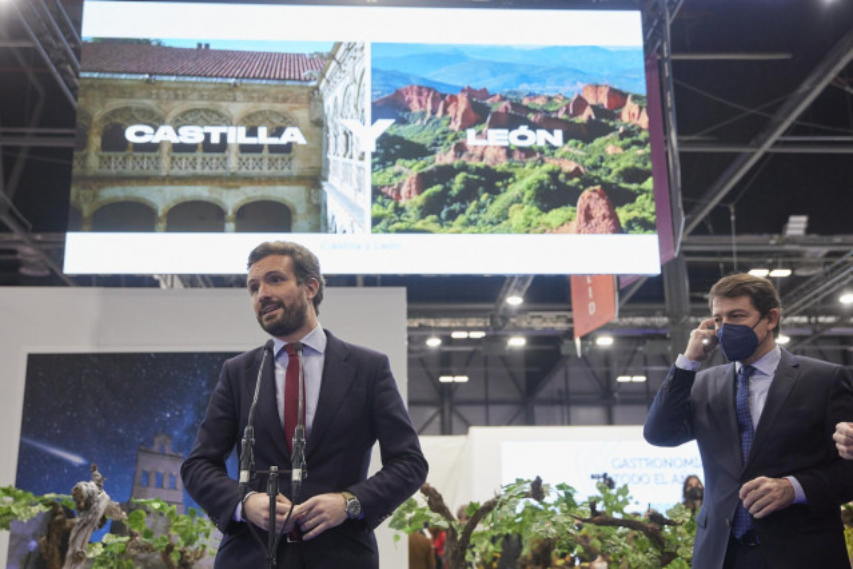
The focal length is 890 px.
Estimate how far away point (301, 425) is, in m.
1.922
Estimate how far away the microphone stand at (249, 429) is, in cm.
195.9
